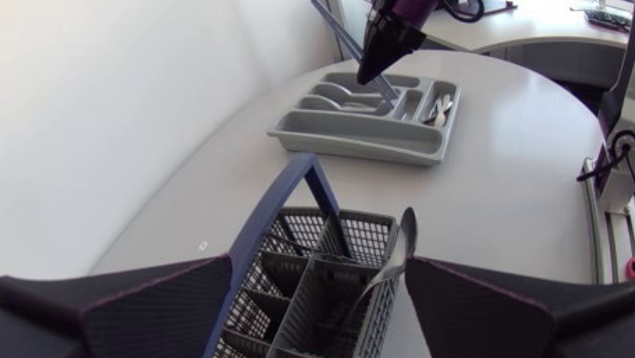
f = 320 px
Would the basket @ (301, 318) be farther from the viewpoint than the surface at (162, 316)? Yes.
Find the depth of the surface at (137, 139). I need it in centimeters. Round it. 67
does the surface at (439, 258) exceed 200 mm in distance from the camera Yes.
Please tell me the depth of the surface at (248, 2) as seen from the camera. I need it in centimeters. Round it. 91
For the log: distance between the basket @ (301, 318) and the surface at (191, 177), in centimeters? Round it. 53
